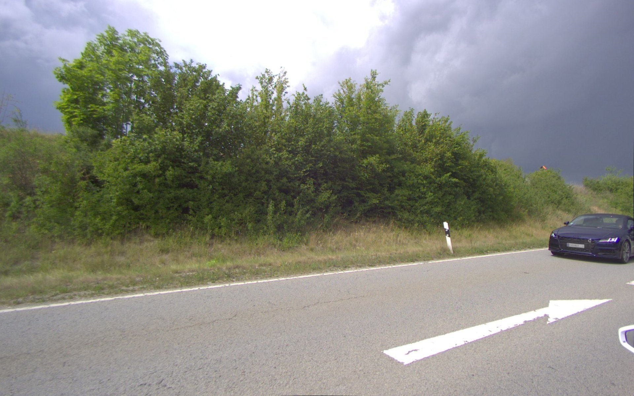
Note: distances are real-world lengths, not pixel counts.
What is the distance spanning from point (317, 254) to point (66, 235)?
644cm

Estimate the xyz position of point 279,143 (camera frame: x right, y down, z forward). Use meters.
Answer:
(-1.51, -2.06, 12.26)

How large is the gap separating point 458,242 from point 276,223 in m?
7.29

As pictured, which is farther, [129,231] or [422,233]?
[422,233]

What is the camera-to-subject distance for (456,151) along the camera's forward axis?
1682 cm

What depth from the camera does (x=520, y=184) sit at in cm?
2444

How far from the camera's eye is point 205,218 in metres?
9.86

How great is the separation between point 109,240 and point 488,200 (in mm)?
18330

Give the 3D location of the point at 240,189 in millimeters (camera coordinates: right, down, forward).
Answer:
(-2703, -357, 11079)

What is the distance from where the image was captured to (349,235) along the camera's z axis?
39.5 feet

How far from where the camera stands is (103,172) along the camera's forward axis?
8902 mm

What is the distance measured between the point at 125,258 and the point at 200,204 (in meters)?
2.73

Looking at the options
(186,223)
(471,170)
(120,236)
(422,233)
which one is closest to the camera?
(120,236)

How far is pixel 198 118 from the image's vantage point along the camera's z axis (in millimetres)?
10317

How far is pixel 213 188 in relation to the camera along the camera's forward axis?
1057 centimetres

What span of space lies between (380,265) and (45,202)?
8.41 m

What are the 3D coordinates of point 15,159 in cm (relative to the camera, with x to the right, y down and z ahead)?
(-872, -112, 932)

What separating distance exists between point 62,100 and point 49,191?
395 cm

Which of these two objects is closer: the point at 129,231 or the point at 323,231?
the point at 129,231

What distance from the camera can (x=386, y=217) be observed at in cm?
1476

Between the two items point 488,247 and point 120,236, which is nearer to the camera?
point 120,236

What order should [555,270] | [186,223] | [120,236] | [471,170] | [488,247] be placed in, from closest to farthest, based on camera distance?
[555,270]
[120,236]
[186,223]
[488,247]
[471,170]

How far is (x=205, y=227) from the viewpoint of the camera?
390 inches
